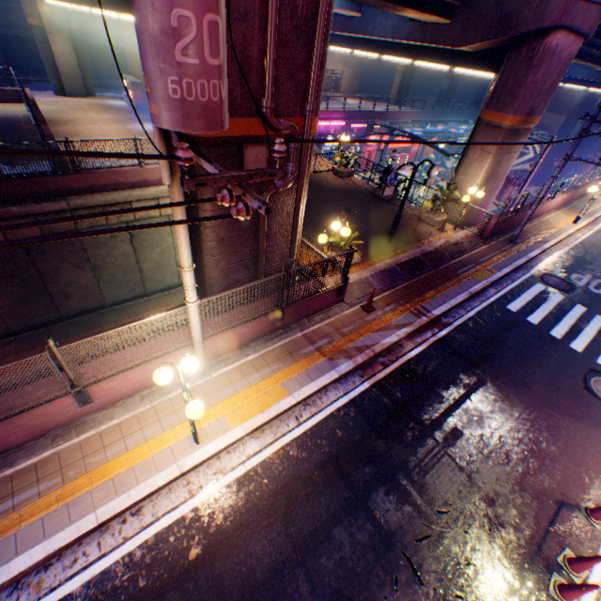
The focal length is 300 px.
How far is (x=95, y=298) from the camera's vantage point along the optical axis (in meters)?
15.8

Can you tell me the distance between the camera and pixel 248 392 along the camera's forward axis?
23.4ft

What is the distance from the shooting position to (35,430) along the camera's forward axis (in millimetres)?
5695

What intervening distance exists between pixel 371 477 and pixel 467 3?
17.9 metres

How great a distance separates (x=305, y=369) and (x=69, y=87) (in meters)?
33.6

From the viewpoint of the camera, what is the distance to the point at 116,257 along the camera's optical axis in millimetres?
15289

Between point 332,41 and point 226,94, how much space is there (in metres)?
22.2

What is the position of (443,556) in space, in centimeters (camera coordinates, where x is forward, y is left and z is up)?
(540, -257, -460)

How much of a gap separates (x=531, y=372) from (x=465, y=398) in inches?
110

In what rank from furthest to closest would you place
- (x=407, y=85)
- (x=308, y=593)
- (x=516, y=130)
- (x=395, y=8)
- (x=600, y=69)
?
1. (x=407, y=85)
2. (x=600, y=69)
3. (x=516, y=130)
4. (x=395, y=8)
5. (x=308, y=593)

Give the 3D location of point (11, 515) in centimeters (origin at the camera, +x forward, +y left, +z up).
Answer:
(492, 473, -351)

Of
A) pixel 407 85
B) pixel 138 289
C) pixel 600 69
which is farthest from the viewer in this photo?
pixel 407 85

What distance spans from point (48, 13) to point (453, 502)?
38.1m

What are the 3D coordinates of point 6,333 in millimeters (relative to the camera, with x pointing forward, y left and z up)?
(14250, 13961, -1581)

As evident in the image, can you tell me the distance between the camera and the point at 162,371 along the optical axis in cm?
485

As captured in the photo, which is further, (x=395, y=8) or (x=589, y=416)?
(x=395, y=8)

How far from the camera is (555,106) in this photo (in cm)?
4150

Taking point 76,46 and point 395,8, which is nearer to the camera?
point 395,8

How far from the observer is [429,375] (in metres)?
8.48

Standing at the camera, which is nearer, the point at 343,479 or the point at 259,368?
the point at 343,479

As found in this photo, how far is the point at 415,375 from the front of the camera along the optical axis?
8422mm

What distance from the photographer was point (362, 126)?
1364 inches

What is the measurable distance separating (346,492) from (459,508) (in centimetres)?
231
